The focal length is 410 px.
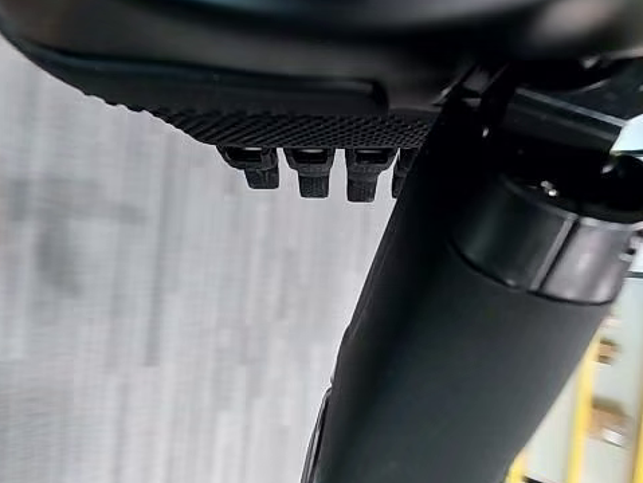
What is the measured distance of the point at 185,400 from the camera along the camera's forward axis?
0.83 metres

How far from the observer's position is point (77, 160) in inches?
24.83

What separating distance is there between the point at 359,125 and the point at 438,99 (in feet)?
0.08

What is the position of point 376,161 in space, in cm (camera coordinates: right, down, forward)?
(2.0, -2.8, 14.1)

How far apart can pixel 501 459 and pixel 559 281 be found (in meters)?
0.05

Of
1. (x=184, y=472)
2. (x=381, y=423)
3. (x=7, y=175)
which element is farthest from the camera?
(x=184, y=472)

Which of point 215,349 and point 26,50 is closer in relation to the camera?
point 26,50

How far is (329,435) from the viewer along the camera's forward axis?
10.0 cm

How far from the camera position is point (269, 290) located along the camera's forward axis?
1005mm

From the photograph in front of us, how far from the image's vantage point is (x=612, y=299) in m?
0.07

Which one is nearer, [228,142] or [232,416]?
[228,142]

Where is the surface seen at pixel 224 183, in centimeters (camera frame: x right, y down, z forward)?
(-20.2, -12.3, 87.2)

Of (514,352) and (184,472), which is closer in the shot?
(514,352)

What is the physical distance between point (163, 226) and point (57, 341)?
0.24 m

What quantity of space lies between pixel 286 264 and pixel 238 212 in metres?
0.21

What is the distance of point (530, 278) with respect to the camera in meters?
0.07

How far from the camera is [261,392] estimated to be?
3.293ft

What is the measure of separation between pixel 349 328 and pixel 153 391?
0.79 metres

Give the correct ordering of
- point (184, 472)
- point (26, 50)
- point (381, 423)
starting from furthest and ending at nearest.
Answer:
1. point (184, 472)
2. point (381, 423)
3. point (26, 50)

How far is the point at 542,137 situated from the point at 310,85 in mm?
39

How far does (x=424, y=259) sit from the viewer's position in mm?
74

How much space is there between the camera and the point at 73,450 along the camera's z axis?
2.202ft

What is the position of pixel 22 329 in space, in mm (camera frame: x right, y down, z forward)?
(-417, 122, 605)
